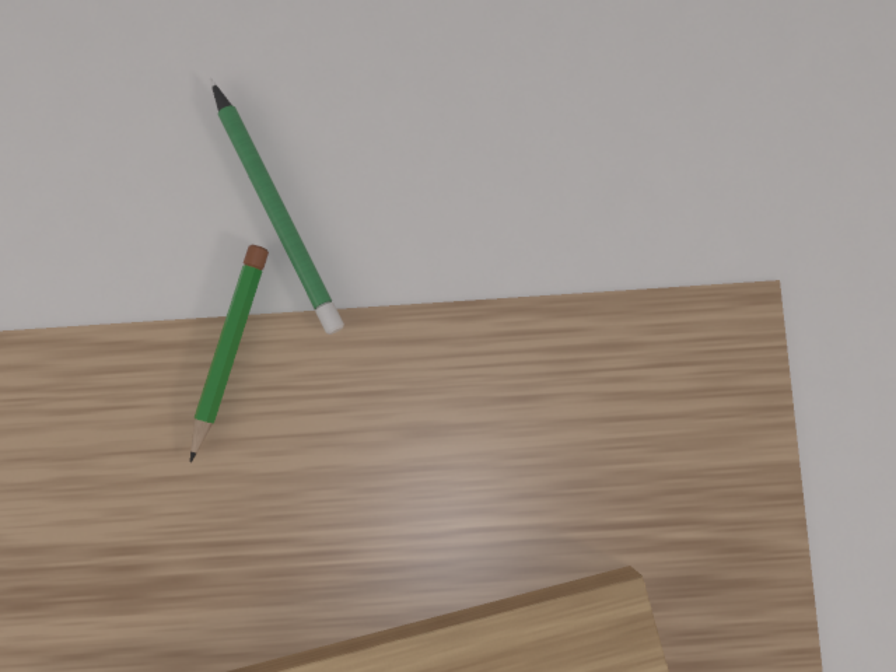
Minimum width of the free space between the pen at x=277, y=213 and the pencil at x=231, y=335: 0.6 cm
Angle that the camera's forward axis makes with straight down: 6 degrees
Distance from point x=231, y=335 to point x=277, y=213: 5.3 cm
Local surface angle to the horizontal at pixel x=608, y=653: 0 degrees
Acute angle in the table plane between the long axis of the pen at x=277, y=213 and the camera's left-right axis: 63 degrees
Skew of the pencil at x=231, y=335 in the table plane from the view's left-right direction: 74 degrees
